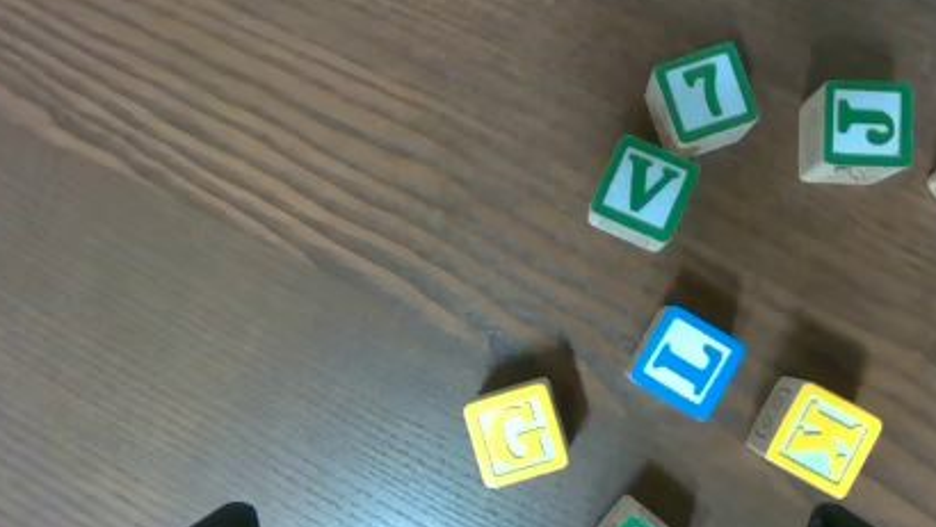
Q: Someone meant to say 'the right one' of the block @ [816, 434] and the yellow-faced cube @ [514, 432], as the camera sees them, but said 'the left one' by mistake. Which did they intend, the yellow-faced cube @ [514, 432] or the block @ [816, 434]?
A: The block
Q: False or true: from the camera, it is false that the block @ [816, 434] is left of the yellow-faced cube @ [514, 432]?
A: True
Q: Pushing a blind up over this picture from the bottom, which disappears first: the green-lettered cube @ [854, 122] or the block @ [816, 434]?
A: The block
